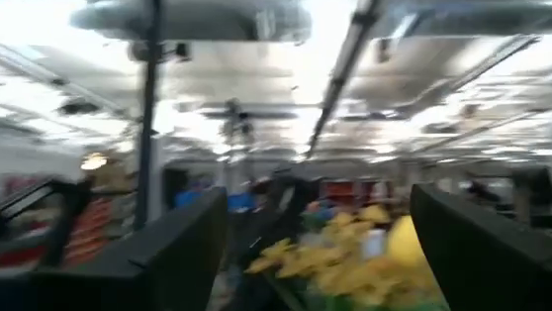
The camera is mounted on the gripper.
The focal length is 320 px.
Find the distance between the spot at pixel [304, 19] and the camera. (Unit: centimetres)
approx. 242.6 centimetres

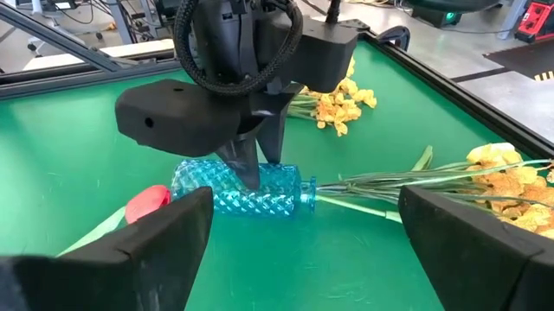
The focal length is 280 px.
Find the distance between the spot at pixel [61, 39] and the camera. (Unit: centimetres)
approx. 46.7 centimetres

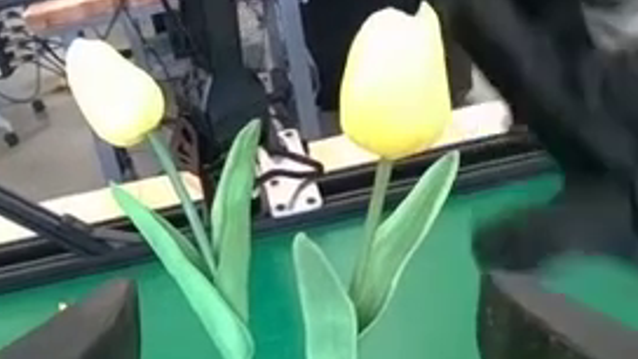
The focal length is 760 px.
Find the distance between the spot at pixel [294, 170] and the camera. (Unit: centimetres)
approx. 80.5 centimetres

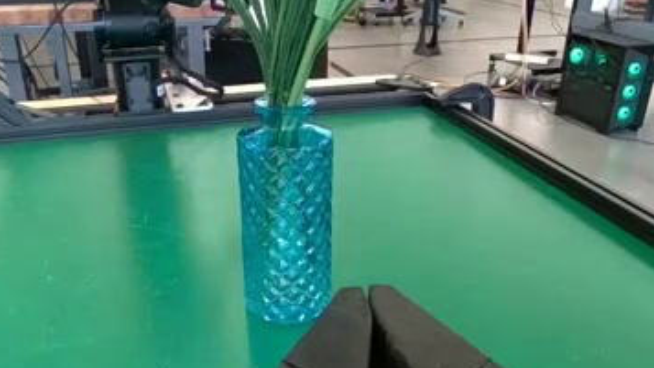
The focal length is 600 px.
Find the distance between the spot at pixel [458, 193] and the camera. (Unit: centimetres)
approx. 54.3 centimetres

